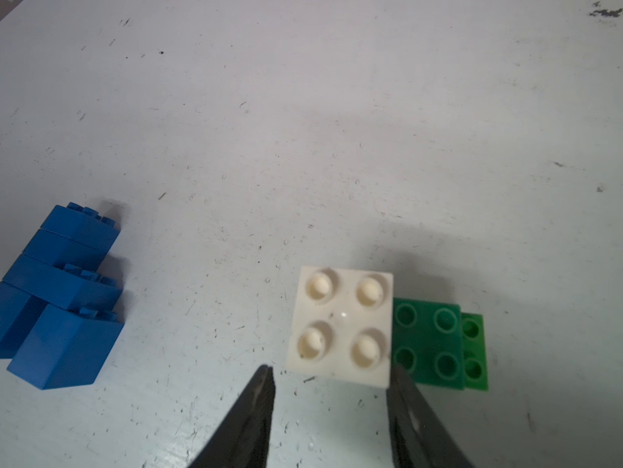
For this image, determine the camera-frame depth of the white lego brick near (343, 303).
Approximately 8.7cm
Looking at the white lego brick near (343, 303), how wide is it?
Approximately 3.1cm
